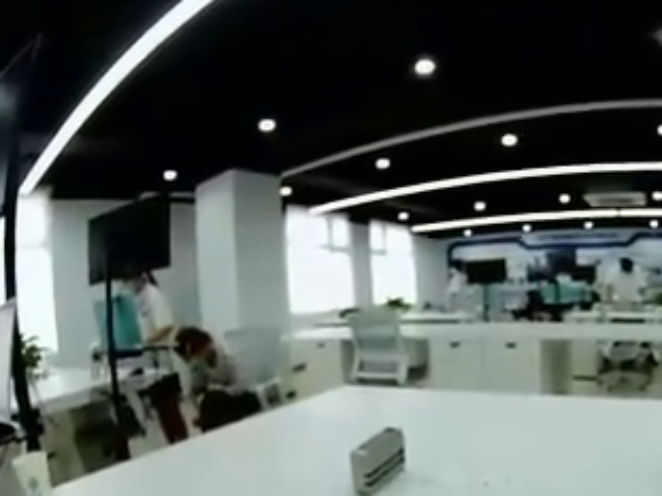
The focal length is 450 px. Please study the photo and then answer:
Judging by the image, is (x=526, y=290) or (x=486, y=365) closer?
(x=486, y=365)

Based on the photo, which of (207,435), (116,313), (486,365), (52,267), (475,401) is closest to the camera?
(207,435)

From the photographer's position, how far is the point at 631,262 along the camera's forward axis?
14.708 ft

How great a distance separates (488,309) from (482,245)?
0.816m

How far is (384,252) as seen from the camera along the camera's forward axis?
18.197 ft

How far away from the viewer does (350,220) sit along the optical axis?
5792mm

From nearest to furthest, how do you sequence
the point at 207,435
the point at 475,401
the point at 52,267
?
the point at 207,435
the point at 475,401
the point at 52,267

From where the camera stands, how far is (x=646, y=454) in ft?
1.749

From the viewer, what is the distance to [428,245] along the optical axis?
556.9 cm

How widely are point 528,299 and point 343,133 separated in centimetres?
292.2

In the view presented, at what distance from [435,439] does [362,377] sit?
252.1 cm

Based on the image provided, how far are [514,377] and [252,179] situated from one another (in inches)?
124.81

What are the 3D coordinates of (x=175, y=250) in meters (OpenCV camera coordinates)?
(-1.772, -0.059, 4.959)

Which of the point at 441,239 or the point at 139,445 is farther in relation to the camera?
the point at 441,239

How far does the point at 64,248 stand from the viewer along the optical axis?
4095mm

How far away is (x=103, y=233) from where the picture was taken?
193.7 centimetres

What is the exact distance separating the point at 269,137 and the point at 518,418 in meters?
3.789

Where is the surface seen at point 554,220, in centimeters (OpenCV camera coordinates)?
(276.6, -46.9, 522.3)

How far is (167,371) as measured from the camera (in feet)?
7.741

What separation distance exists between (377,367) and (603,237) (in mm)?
3597

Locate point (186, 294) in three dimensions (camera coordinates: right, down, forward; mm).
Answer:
(-1648, 448, 4929)

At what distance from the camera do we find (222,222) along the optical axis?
4.399m

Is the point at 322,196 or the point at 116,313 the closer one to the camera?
the point at 116,313
